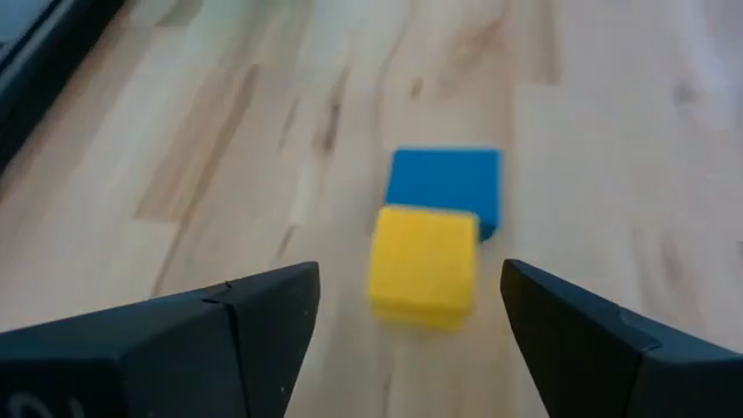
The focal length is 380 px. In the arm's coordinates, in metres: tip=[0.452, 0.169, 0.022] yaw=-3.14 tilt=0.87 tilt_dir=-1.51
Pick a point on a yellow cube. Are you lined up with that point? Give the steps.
Yellow cube: at (424, 266)
Going straight down, the gripper lands at: (409, 278)
Gap right in the image ≈ 0.004 m
Gap up in the image ≈ 0.002 m
Image right, in the arm's axes = (cos(yaw), sin(yaw)) = (cos(-3.14), sin(-3.14)) = (-1.000, -0.002)
Image up, in the arm's axes = (-sin(yaw), cos(yaw)) = (0.002, -1.000)
Move = gap right × image right + gap up × image up = 0.004 × (-1.000, -0.002) + 0.002 × (0.002, -1.000) = (-0.004, -0.002) m
New position = tip + move = (0.452, 0.169) + (-0.004, -0.002) = (0.448, 0.167) m
Length of the move = √((-0.004)² + (-0.002)²) = 0.004 m
Lined up (within 0.02 m)? 0.004 < 0.02, so yes
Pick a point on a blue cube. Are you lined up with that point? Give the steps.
Blue cube: at (447, 189)
Going straight down, the gripper lands at: (409, 278)
Gap right in the image ≈ 0.014 m
Gap up in the image ≈ 0.032 m
Image right, in the arm's axes = (cos(yaw), sin(yaw)) = (cos(-3.14), sin(-3.14)) = (-1.000, -0.002)
Image up, in the arm's axes = (-sin(yaw), cos(yaw)) = (0.002, -1.000)
Move = gap right × image right + gap up × image up = 0.014 × (-1.000, -0.002) + 0.032 × (0.002, -1.000) = (-0.014, -0.032) m
New position = tip + move = (0.452, 0.169) + (-0.014, -0.032) = (0.438, 0.137) m
Length of the move = √((-0.014)² + (-0.032)²) = 0.035 m
Lined up (within 0.02 m)? 0.035 ≥ 0.02, so no
